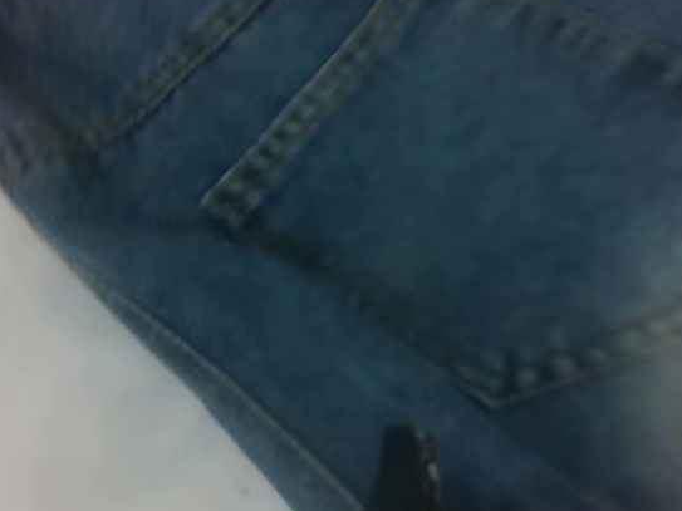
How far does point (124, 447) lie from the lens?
24.2 cm

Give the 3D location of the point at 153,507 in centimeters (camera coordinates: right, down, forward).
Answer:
(-5.7, 7.7, 23.3)

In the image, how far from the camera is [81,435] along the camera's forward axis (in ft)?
0.804

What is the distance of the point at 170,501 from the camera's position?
233 millimetres

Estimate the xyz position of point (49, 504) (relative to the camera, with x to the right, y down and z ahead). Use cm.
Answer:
(-9.0, 7.7, 23.7)

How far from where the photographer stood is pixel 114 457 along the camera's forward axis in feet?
0.790

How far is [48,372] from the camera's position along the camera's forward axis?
0.838 feet

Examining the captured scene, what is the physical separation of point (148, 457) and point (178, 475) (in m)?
0.012

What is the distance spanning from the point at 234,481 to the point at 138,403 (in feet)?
0.136

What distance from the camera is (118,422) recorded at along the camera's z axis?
0.246m

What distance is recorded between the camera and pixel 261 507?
0.753 feet

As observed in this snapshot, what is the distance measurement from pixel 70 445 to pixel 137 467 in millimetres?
24

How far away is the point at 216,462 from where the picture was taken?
237 millimetres

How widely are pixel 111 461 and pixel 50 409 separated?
0.092 ft

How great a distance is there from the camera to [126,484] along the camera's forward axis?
237 millimetres

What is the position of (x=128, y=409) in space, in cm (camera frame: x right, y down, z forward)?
(-6.9, 5.0, 24.7)
